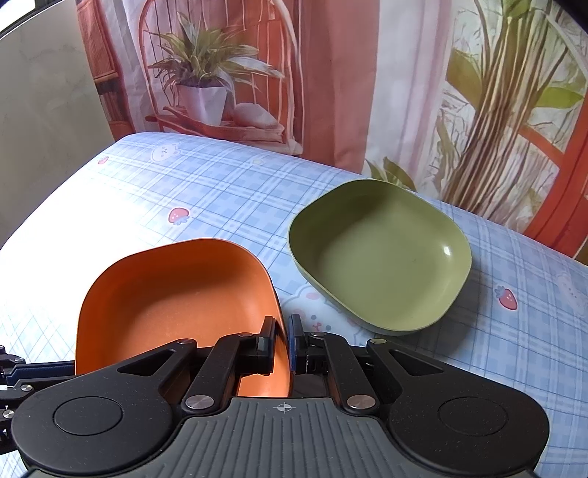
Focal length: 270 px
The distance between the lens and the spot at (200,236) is 27.3 cm.
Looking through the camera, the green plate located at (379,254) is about 24.8 cm away.
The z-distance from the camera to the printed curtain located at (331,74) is 33.3 cm.
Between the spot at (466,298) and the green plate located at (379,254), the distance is 9.7 cm.
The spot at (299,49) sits 31.8 cm from the camera.
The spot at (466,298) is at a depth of 21.0 cm.
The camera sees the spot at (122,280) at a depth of 17.6 cm.
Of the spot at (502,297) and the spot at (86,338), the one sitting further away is the spot at (502,297).
